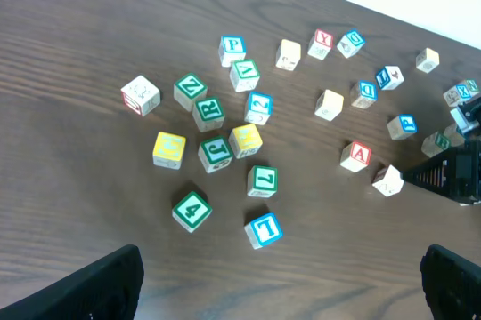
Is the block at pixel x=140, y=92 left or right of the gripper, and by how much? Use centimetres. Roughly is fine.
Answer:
It's 16 cm to the left.
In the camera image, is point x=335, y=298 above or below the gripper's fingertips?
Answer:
Point x=335, y=298 appears below the gripper's fingertips in the camera image.
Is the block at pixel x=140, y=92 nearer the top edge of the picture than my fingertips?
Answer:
Yes.
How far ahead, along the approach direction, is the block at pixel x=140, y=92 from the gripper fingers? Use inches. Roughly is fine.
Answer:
10 in from the fingertips.
